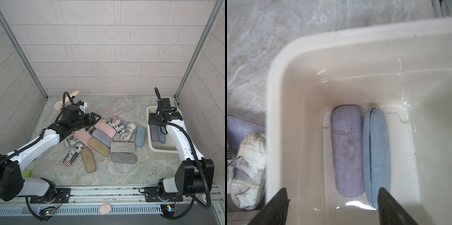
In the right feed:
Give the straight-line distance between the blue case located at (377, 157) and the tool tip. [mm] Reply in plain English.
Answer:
Measured at the fingertips, my distance to the blue case located at (377, 157) is 143 millimeters.
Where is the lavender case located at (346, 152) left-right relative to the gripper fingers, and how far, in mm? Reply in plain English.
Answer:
To be in line with the lavender case located at (346, 152), the fingertips should slide 27 millimeters right.
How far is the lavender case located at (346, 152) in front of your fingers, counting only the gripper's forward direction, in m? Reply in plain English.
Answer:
To be level with the lavender case located at (346, 152), the gripper must still advance 0.120 meters.
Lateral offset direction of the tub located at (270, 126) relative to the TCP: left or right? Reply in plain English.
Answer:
Measured against the claw, the tub located at (270, 126) lies left.
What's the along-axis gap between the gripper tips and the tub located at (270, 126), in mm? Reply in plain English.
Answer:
In the gripper's forward direction, the gap from the tips to the tub located at (270, 126) measures 30 millimeters.
